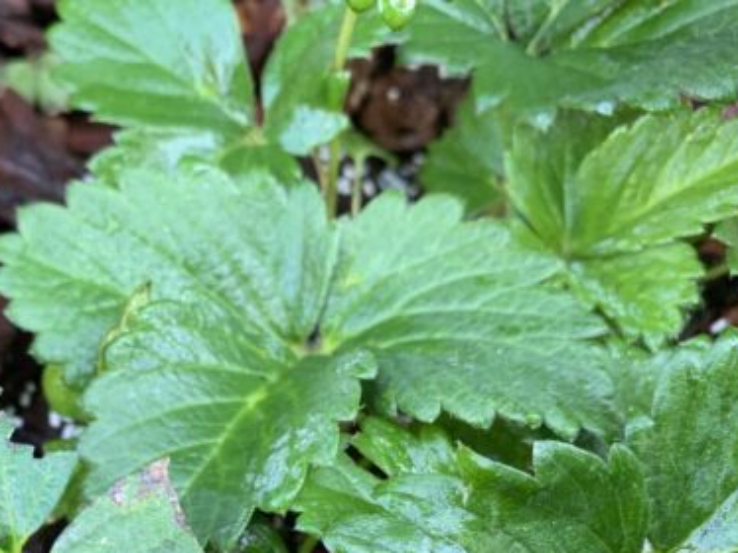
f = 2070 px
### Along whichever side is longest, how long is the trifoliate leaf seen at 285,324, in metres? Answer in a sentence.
In the real world, the longest dimension of the trifoliate leaf seen at 285,324 is about 0.107 meters.

